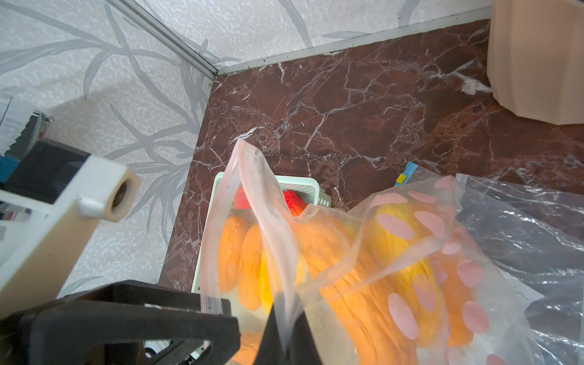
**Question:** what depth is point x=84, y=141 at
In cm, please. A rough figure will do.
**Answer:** 51 cm

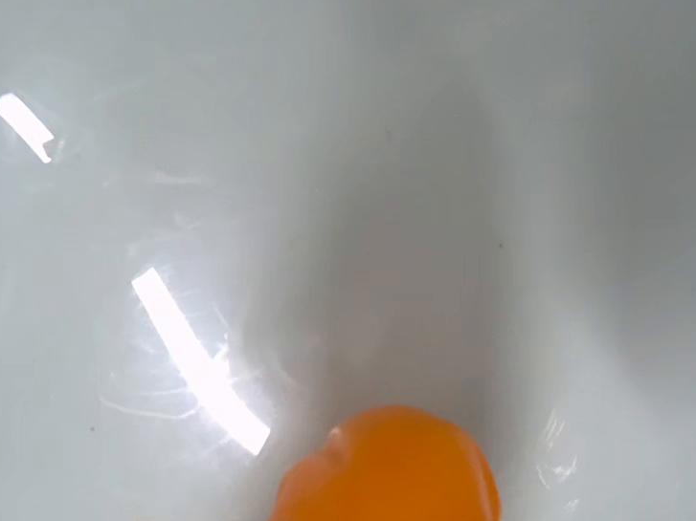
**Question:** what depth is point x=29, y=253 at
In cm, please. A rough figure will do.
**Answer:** 12 cm

